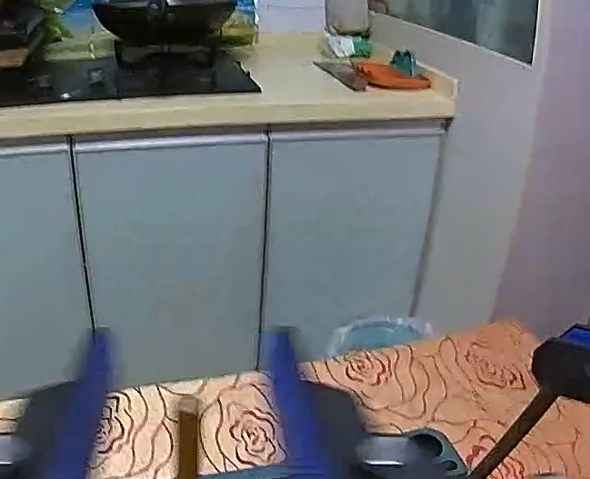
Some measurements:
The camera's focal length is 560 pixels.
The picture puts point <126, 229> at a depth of 1044 millimeters.
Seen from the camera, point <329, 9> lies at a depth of 1435 millimeters.
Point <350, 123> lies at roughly 1068 millimeters from the camera.
